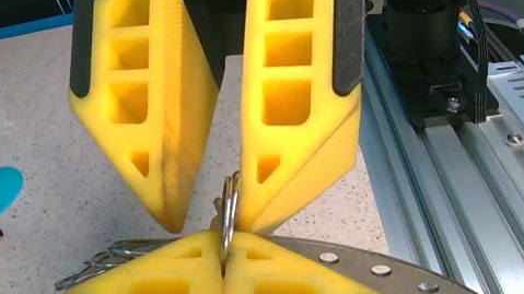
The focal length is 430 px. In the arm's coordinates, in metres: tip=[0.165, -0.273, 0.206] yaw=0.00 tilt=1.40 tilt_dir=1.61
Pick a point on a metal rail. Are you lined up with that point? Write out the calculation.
Metal rail: at (449, 190)
Spot straight below the gripper: below the picture
Error right in the picture ~ 0.120 m
Error up in the picture ~ 0.156 m
Picture right, in the arm's axes = (cos(yaw), sin(yaw)) = (cos(0.00), sin(0.00)) = (1.000, 0.000)
Picture up, in the arm's axes = (-sin(yaw), cos(yaw)) = (0.000, 1.000)
Move = error right * picture right + error up * picture up = 0.120 * (1.000, 0.000) + 0.156 * (0.000, 1.000) = (0.120, 0.156) m
Goal = tip + move = (0.165, -0.273) + (0.120, 0.156) = (0.285, -0.117) m
Length of the move = sqrt(0.120**2 + 0.156**2) = 0.197 m
Lined up (within 0.02 m)? 0.197 >= 0.02, so no
